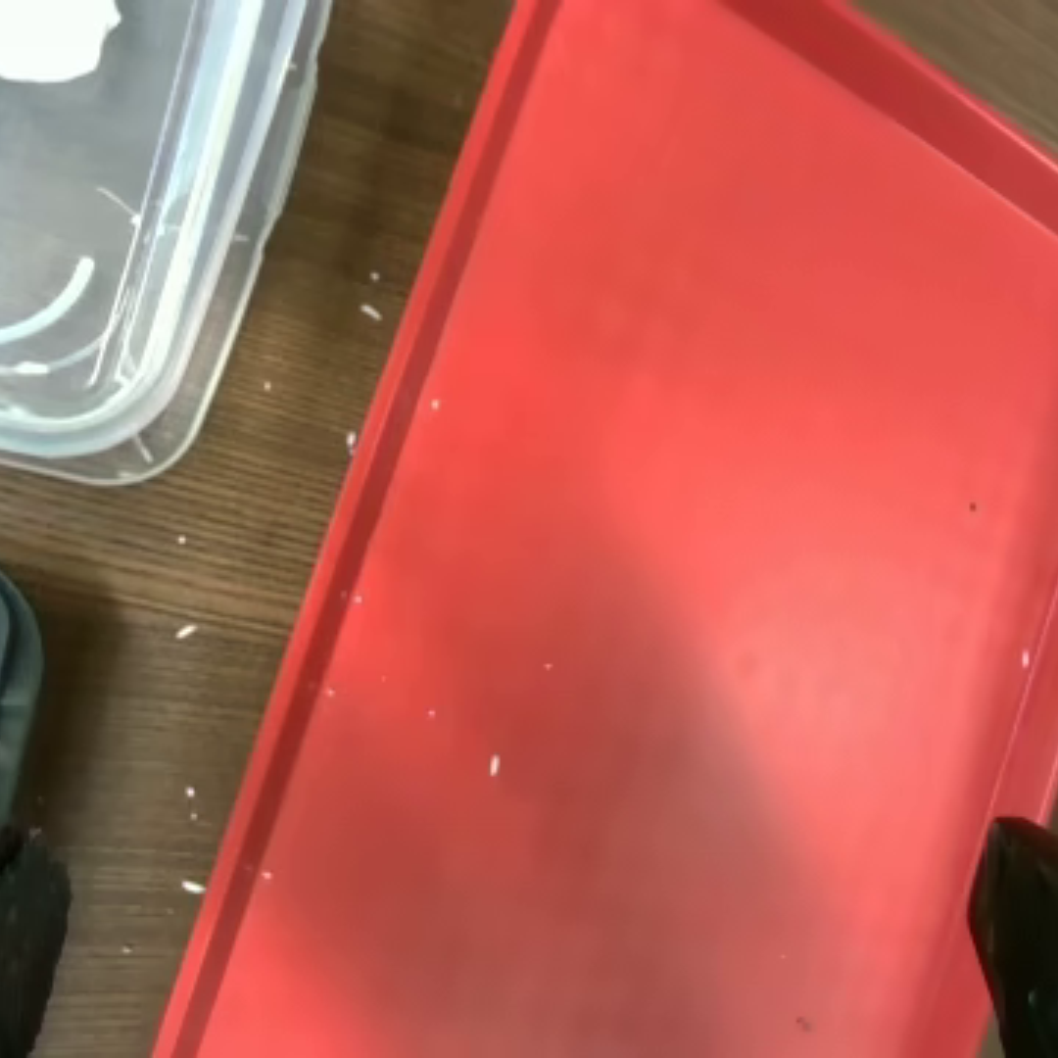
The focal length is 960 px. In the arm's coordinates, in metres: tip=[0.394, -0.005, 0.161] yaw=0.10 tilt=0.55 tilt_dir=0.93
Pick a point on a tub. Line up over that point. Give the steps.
Tub: at (180, 251)
Where the gripper would land: (268, 620)
Gap right in the image ≈ -0.023 m
Gap up in the image ≈ 0.094 m
Image right, in the arm's axes = (cos(yaw), sin(yaw)) = (cos(0.10), sin(0.10)) = (0.995, 0.100)
Image up, in the arm's axes = (-sin(yaw), cos(yaw)) = (-0.100, 0.995)
Move = gap right × image right + gap up × image up = -0.023 × (0.995, 0.100) + 0.094 × (-0.100, 0.995) = (-0.032, 0.091) m
Target = tip + move = (0.394, -0.005) + (-0.032, 0.091) = (0.362, 0.086) m
Distance to move = √((-0.032)² + 0.091²) = 0.096 m
Lined up already (within 0.02 m)? 0.096 ≥ 0.02, so no
